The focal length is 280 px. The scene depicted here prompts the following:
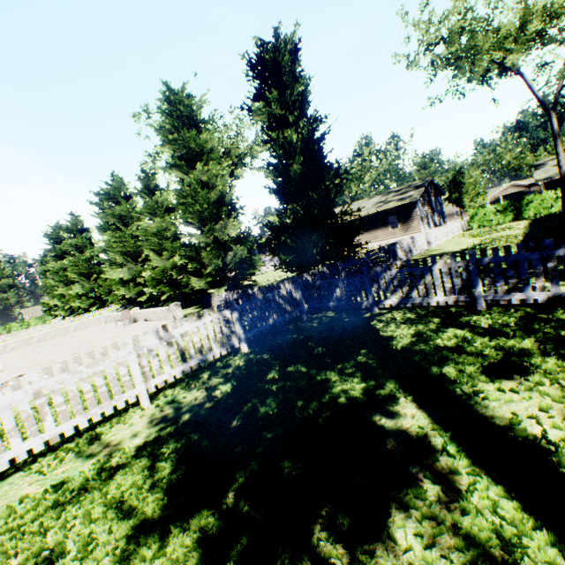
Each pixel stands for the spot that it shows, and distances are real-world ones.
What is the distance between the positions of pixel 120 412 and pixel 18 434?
1.59m

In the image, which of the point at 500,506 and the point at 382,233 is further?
the point at 382,233

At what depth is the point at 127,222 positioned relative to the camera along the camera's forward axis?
24062 millimetres

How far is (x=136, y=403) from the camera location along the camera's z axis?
6.02m

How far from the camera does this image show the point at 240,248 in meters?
16.7

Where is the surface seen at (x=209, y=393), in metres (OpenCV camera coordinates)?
(-1.44, 2.19, 5.59)

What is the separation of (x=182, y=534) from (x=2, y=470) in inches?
142

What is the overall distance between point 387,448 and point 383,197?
3439cm

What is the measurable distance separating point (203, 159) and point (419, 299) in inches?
585

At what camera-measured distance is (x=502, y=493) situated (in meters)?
2.26

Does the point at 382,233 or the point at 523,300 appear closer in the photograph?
the point at 523,300

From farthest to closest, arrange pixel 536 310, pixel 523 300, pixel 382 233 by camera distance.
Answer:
pixel 382 233 > pixel 523 300 > pixel 536 310

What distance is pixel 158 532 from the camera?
2639 millimetres

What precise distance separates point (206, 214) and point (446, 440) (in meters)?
15.9

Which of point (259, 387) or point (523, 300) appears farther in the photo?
point (523, 300)

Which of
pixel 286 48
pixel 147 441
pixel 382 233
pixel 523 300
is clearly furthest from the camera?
pixel 382 233

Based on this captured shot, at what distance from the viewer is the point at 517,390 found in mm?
3369

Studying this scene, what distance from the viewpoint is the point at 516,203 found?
24.7 metres

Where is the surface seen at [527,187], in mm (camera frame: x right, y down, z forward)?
(53468, -20713, 61656)

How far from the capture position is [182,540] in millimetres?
2541

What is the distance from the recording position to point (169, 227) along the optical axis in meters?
20.9

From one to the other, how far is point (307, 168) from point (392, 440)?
11984 millimetres

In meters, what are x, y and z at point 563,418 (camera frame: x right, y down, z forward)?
(2.81, 1.36, 2.83)
